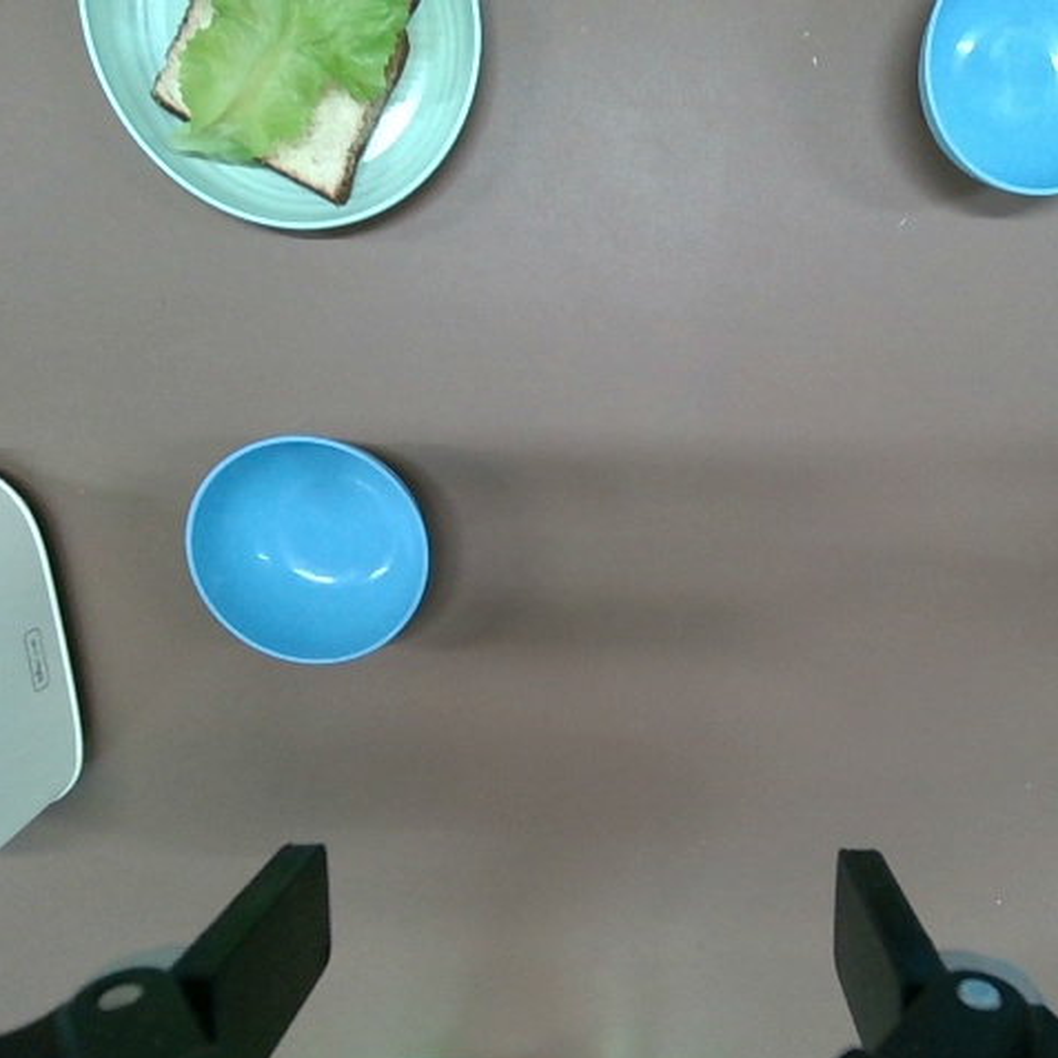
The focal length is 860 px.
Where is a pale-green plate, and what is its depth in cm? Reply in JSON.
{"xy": [129, 34], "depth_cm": 45.0}
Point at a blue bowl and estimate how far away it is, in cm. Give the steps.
Pixel: (307, 537)
Endpoints: (187, 550), (426, 550)
Size in the image = 426 − 187 = 239 px
Actual size ≈ 13.5 cm
Depth = focal length × actual size / size in the image = 860 × 13.5 / 239 = 48.6 cm
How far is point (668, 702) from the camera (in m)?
0.585
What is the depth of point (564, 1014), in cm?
66.4
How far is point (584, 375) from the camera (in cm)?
51.6
